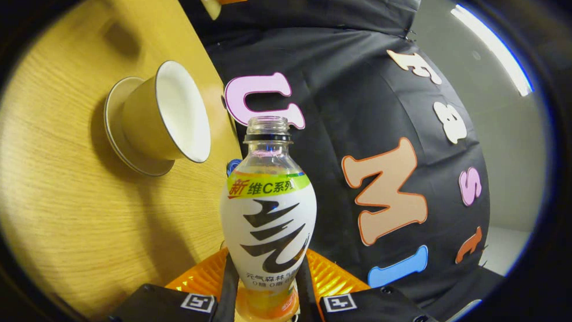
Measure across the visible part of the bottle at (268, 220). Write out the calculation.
Physical size ≈ 4.7 cm
Opposite edges: (221, 220), (315, 220)
Apparent size = 315 − 221 = 94 px
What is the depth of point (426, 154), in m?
0.558
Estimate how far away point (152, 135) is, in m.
0.075
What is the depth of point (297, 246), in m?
0.086
